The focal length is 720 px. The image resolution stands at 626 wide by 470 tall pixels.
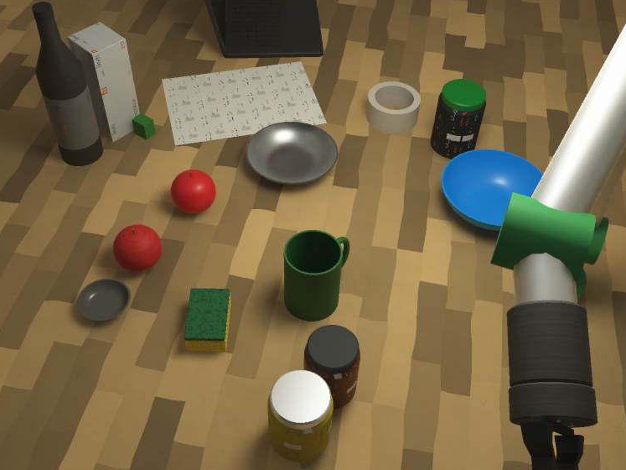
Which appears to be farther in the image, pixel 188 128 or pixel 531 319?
pixel 188 128

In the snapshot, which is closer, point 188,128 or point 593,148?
point 593,148

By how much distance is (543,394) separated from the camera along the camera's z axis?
615 millimetres

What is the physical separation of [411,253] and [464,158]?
0.221m

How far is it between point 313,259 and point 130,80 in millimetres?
497

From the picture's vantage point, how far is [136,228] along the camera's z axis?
113.4 centimetres

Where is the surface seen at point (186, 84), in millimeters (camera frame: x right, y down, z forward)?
(-261, -310, 1490)

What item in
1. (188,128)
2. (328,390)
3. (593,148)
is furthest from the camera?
(188,128)

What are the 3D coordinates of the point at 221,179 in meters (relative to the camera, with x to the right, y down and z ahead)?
(-0.165, -0.101, 1.310)

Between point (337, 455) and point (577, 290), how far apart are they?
0.457 meters

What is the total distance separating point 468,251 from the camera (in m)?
1.212

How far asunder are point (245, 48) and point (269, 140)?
30.9 cm

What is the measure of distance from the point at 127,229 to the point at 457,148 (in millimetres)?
610

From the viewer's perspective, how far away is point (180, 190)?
1.204m

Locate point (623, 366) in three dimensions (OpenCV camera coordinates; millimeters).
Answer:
(460, 195, 1072)

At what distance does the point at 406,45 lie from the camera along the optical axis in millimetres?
1606

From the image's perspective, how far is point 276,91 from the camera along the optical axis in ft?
4.864

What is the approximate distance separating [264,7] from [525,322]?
1.228 m

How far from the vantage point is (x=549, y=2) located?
174.5 cm

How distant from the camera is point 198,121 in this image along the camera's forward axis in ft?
4.640

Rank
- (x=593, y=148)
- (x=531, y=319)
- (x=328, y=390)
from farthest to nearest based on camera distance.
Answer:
(x=328, y=390), (x=593, y=148), (x=531, y=319)

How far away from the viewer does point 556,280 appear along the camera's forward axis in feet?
2.155
